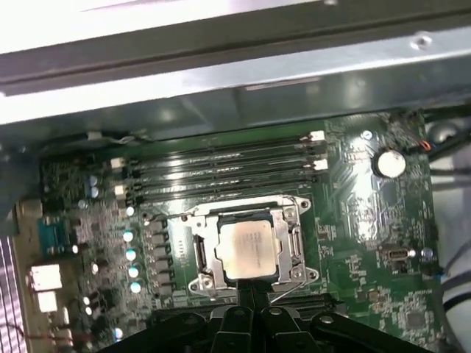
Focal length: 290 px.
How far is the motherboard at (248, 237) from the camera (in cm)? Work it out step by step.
Physical size ≈ 30.5 cm
Edges: (42, 246), (433, 230)
Apparent size = √((433 - 42)² + (246 - 230)²) = 391 px
Distance = focal length × physical size / apparent size = 290 × 30.5 / 391 = 22.6 cm
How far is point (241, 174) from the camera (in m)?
0.228
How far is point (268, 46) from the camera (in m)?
0.077
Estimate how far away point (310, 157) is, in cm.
22.2
